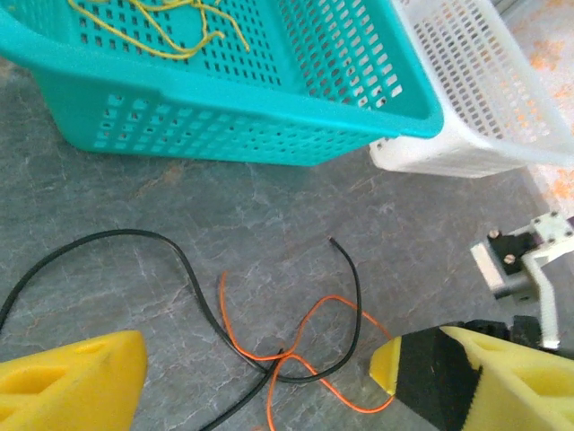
lateral correction for the teal basket @ (329, 81)	right
the teal basket @ (329, 81) z-depth	12 inches
Image-frame vertical shift to point the fingers at the teal basket @ (329, 81)	up
